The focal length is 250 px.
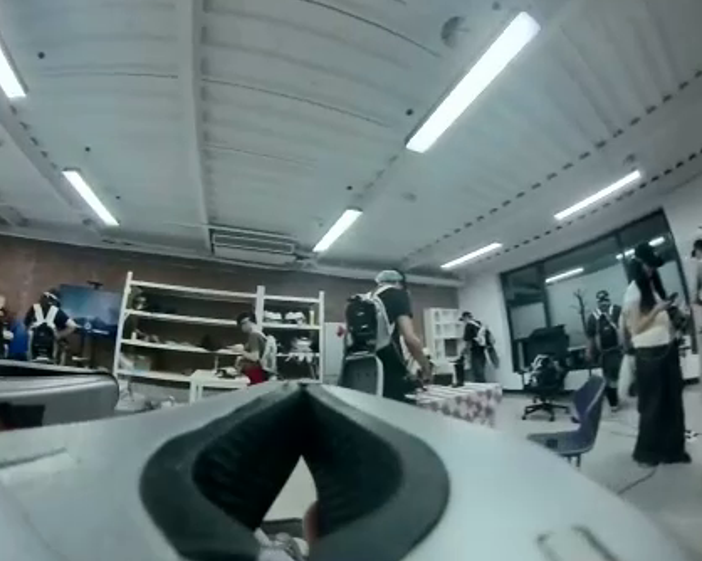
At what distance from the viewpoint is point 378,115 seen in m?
1.900

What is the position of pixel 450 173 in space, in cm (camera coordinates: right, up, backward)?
(117.5, 118.9, -272.4)

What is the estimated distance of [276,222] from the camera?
3.686 meters

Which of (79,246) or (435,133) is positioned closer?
(435,133)

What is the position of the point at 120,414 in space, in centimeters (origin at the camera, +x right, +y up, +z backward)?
(-239.0, -153.4, -188.7)

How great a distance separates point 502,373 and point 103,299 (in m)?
7.630

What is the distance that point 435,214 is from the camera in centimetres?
364.9

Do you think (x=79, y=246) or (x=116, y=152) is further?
(x=79, y=246)

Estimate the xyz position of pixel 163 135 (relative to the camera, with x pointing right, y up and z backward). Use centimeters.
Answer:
(-171.2, 135.8, -172.6)

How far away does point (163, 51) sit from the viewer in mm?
1013

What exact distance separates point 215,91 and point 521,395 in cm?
647.2

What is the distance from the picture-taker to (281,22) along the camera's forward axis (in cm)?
106.6

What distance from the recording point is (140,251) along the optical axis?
3.430m

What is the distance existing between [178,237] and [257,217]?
65.59 inches

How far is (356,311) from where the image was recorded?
1635 mm

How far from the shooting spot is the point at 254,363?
2713mm

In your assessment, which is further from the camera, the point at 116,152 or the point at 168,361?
the point at 168,361

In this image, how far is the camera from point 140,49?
93.3 cm

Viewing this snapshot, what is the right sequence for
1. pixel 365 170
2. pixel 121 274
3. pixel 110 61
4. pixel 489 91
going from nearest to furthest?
1. pixel 110 61
2. pixel 489 91
3. pixel 365 170
4. pixel 121 274

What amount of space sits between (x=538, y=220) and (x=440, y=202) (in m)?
1.972

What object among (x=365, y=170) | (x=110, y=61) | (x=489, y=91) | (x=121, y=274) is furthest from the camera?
(x=121, y=274)

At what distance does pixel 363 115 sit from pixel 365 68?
442mm

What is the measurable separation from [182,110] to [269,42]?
0.964m
